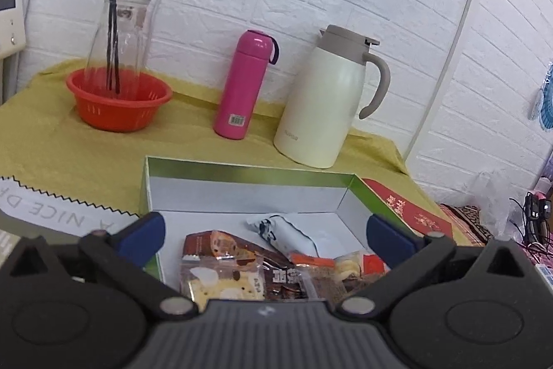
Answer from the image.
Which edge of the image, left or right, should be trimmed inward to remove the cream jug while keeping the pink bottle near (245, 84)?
Right.

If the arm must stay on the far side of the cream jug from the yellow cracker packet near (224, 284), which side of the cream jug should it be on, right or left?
Right.

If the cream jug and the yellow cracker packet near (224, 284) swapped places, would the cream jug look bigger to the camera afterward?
Yes.

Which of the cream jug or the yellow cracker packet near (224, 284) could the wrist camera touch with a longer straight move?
The cream jug.

